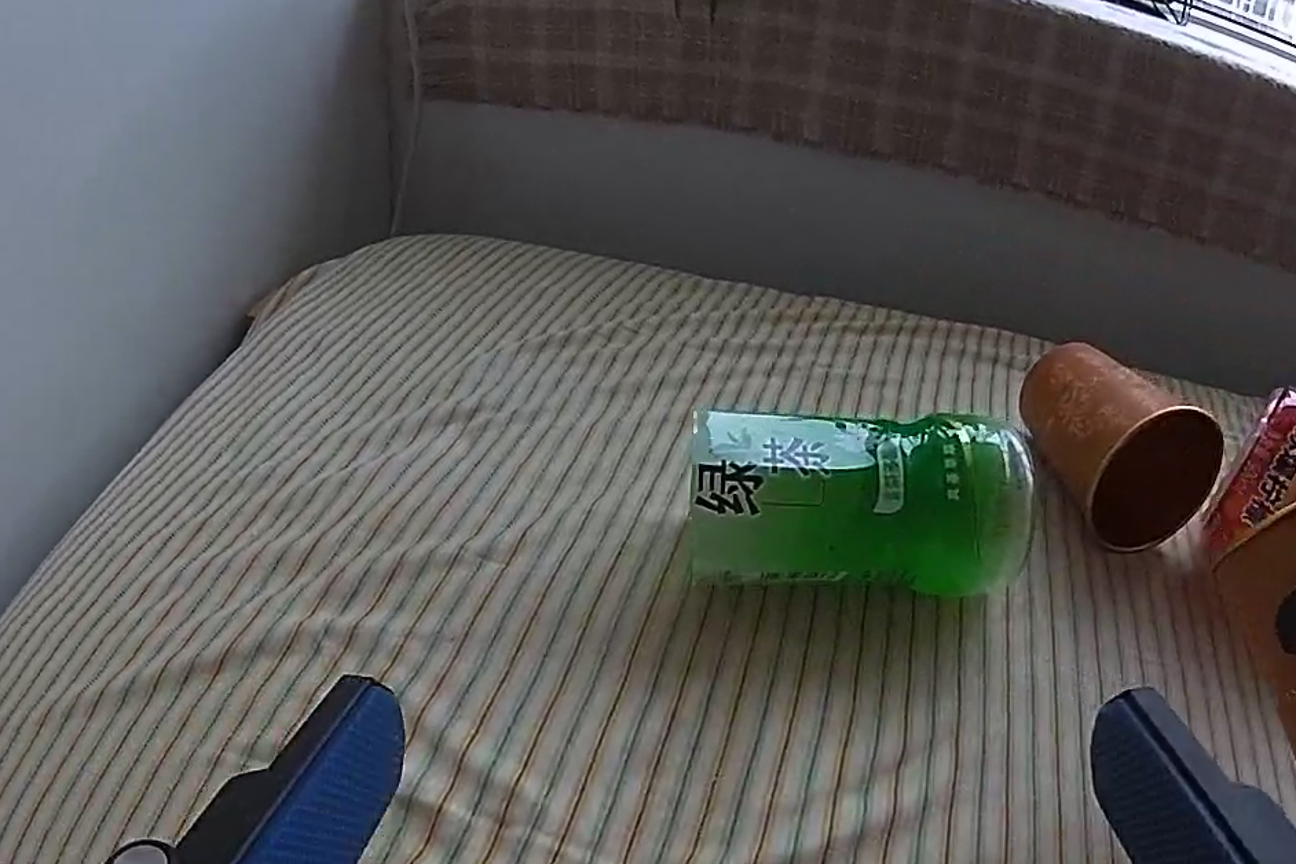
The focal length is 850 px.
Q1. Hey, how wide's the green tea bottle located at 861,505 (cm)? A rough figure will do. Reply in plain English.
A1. It measures about 6 cm.

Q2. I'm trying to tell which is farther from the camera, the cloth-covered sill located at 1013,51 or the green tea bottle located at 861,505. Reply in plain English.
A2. The cloth-covered sill is more distant.

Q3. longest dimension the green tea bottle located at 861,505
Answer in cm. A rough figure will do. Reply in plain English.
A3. I'd put the green tea bottle located at 861,505 at 11 cm.

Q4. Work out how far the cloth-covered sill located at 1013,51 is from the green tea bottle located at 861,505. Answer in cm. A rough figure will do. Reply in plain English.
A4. Close to 37 cm.

